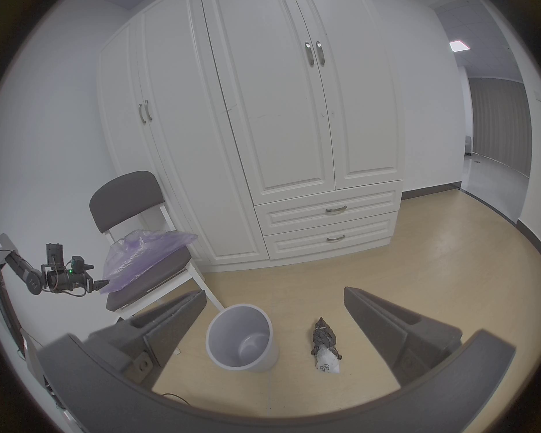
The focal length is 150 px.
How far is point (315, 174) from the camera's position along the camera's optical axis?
0.640m

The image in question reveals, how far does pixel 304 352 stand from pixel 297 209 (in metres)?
0.634

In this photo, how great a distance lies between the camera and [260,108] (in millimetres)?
515

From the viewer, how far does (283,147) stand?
23.31 inches

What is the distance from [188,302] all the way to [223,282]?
0.954 meters

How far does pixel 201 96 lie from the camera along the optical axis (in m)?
0.487

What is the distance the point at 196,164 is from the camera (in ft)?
2.076

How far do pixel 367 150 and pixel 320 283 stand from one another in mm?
704

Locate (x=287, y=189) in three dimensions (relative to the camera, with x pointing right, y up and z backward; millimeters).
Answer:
(80, 124, -677)

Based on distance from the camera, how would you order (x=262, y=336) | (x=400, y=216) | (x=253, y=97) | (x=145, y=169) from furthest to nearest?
(x=400, y=216), (x=145, y=169), (x=262, y=336), (x=253, y=97)

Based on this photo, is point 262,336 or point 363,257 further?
point 363,257

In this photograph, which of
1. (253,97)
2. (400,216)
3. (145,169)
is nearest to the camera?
(253,97)

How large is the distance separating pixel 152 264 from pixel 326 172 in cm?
79.2

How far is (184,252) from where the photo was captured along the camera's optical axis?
0.514 meters

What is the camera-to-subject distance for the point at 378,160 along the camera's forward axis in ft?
1.915

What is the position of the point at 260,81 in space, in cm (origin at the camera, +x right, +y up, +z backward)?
(-4.2, 52.6, -46.2)

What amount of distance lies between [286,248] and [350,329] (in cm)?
52.1

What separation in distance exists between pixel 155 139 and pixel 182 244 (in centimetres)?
52.7

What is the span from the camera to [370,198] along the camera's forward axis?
0.674 metres

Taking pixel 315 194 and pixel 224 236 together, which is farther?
pixel 224 236

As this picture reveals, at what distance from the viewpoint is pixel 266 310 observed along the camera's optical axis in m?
0.683

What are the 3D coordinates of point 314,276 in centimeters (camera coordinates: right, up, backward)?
(24.9, -34.0, -80.1)
